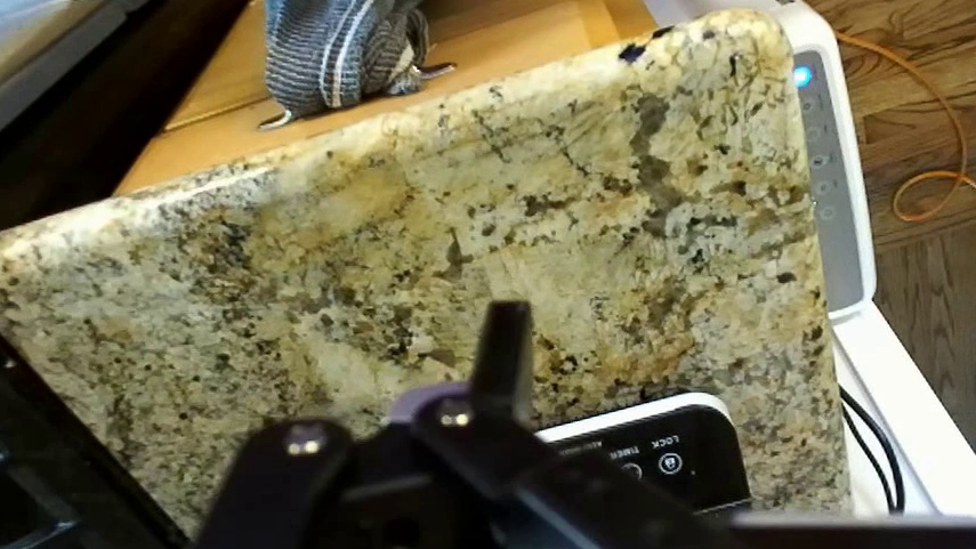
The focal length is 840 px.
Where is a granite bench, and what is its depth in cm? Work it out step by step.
Pixel: (384, 231)
Opposite edges: (31, 364), (818, 255)
Size in pixels = sqrt((818 - 31)^2 + (364 - 255)^2) = 795 px
Actual size: about 42.9 cm
Depth = focal length * actual size / size in pixels = 840 * 42.9 / 795 = 45.3 cm
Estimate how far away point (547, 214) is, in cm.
43.7
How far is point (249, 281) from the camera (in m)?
0.43
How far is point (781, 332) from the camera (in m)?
0.51
